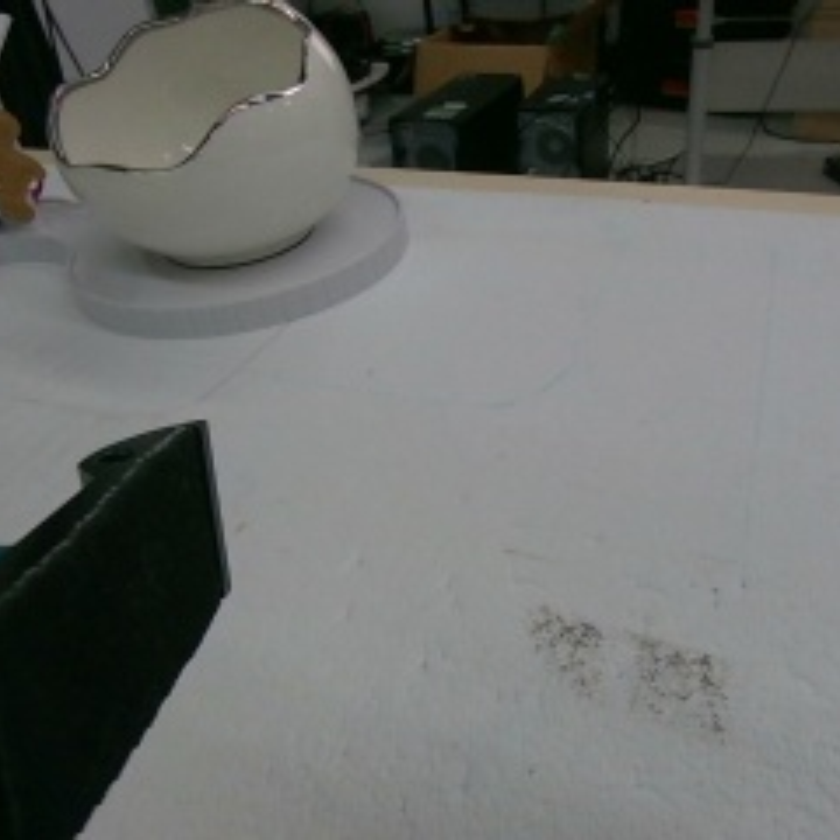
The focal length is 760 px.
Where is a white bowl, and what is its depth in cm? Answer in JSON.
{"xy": [173, 124], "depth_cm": 38.5}
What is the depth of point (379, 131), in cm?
284.7
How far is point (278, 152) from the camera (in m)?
0.31
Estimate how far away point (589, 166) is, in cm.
180.8
